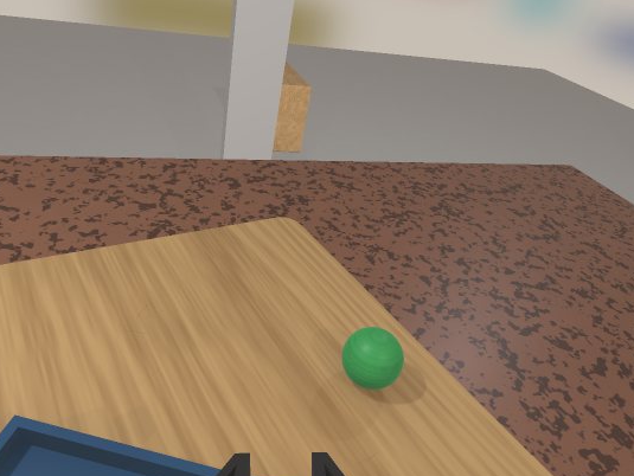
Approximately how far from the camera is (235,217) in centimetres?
47.6

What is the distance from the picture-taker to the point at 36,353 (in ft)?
0.99

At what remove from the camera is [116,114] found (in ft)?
8.33

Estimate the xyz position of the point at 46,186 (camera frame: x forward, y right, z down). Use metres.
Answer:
(0.460, -0.253, -0.048)

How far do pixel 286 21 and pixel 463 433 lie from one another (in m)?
1.40

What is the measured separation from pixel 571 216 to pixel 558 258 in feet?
0.40

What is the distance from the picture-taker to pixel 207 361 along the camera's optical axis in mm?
322

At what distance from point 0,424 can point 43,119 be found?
2.46m

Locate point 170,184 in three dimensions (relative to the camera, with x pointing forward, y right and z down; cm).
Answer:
(50.6, -15.0, -5.5)

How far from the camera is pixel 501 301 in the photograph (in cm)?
44.1

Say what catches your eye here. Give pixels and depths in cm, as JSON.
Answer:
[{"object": "ball", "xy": [372, 358], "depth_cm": 30.6}]

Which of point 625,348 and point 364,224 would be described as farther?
point 364,224

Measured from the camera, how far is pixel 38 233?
399 mm

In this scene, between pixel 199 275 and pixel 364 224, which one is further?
pixel 364 224

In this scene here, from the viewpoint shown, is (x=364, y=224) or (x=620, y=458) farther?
(x=364, y=224)

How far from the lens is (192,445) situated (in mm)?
271

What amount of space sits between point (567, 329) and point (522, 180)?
1.020ft

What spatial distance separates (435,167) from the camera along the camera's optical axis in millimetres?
670
